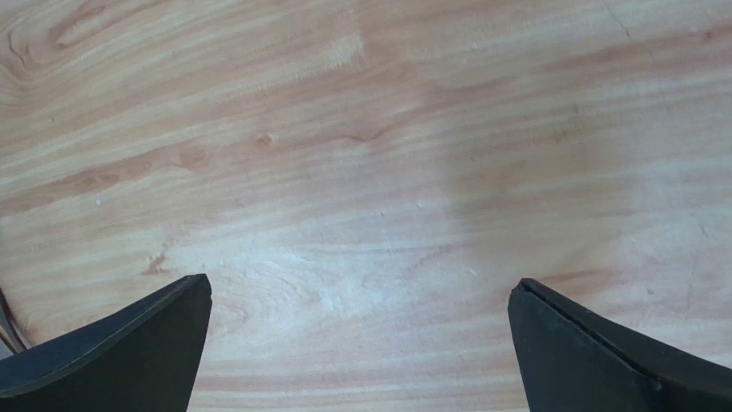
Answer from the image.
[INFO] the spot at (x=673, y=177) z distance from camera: 214 mm
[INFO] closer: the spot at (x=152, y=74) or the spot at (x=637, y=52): The spot at (x=637, y=52)
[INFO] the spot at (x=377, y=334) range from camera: 269 mm
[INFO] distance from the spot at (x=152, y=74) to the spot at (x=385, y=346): 208 mm
